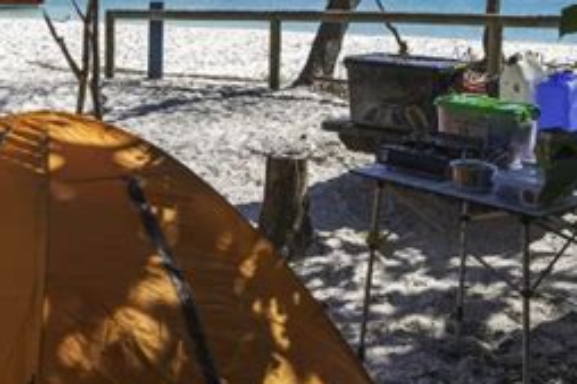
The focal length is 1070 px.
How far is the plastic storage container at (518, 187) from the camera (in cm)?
410.7
